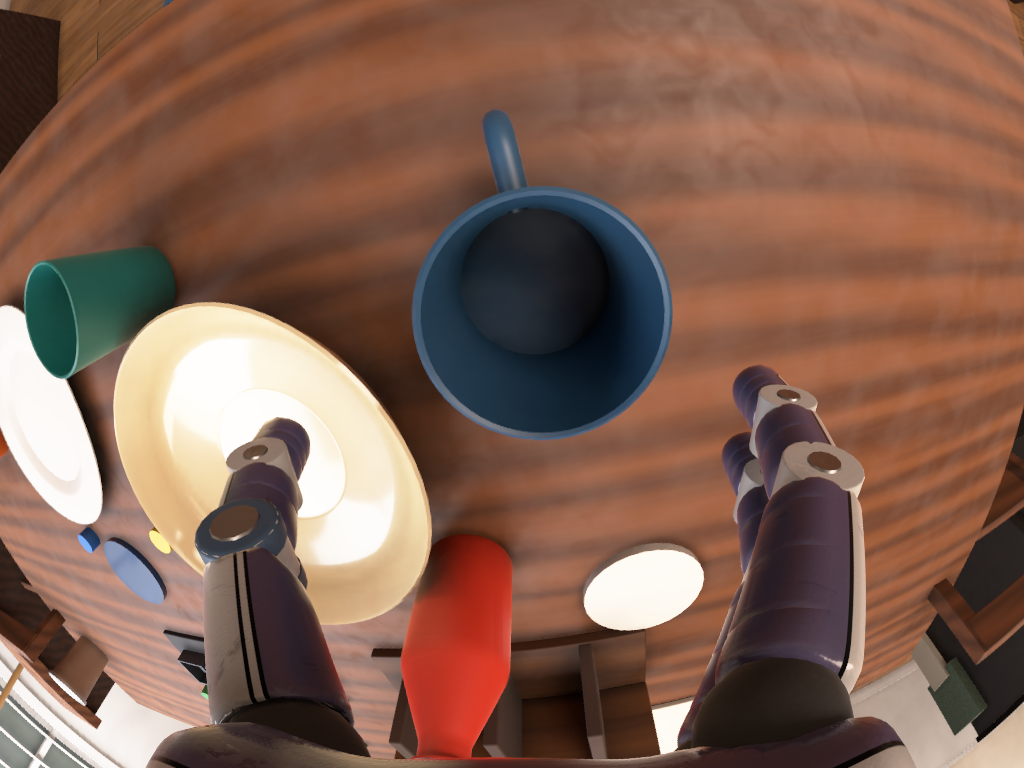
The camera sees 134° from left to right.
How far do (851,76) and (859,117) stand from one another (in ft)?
0.096

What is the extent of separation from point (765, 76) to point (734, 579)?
379mm

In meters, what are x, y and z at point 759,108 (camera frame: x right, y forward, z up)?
(0.144, 0.190, 0.160)

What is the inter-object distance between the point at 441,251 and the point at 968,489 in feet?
1.951

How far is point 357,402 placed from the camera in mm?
243

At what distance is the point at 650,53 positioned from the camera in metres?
0.183

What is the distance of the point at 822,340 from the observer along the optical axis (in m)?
0.240

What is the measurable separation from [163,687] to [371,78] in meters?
1.001

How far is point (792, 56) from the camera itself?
0.174 m

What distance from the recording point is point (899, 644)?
408mm

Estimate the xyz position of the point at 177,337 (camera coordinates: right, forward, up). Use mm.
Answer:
(-205, 212, 29)

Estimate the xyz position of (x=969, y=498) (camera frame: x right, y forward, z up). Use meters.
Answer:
(0.543, 0.299, -0.136)

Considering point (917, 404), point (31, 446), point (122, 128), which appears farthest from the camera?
point (31, 446)

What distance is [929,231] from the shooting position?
0.205 m

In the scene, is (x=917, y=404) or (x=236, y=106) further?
(x=917, y=404)

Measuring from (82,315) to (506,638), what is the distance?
11.97 inches

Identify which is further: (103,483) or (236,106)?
(103,483)

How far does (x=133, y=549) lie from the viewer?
0.334 meters

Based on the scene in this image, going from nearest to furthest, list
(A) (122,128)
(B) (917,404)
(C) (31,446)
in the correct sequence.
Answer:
1. (A) (122,128)
2. (B) (917,404)
3. (C) (31,446)

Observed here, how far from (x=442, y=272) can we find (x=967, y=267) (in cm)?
41.1

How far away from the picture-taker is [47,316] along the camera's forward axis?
6.32 inches

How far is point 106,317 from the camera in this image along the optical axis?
16.9cm
